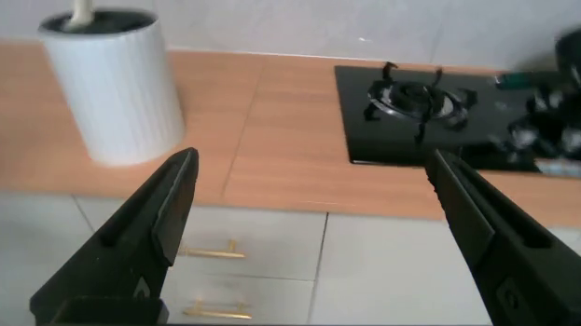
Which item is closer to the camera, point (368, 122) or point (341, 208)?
point (341, 208)

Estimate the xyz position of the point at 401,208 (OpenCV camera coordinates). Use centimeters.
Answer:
(15.6, 6.4, 42.8)

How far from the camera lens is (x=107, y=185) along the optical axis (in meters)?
0.435

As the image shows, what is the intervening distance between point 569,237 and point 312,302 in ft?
1.539

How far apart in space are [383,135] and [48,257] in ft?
2.303

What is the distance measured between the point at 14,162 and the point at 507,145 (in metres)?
0.837

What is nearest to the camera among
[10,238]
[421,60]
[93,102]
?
[93,102]

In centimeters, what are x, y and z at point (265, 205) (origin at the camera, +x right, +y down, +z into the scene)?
(-3.6, 5.9, 42.1)

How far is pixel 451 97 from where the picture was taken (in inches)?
26.25

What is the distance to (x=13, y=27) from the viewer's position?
0.910 metres

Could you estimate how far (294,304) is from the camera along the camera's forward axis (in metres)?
0.677

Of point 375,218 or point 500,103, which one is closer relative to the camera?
point 375,218

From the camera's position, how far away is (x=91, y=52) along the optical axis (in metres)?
0.366

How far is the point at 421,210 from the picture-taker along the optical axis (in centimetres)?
42.7

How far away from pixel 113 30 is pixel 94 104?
10.1 centimetres

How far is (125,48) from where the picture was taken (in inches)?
15.34

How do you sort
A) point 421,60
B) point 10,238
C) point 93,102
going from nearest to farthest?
point 93,102 < point 10,238 < point 421,60

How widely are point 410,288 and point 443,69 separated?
60.3cm

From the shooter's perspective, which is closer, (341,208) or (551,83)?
(341,208)

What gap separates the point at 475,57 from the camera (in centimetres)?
85.9

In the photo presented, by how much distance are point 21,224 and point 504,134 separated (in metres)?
0.899

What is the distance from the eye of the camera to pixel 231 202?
0.425 meters

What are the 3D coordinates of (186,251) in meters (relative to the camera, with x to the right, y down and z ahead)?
(-0.183, 0.157, 0.532)
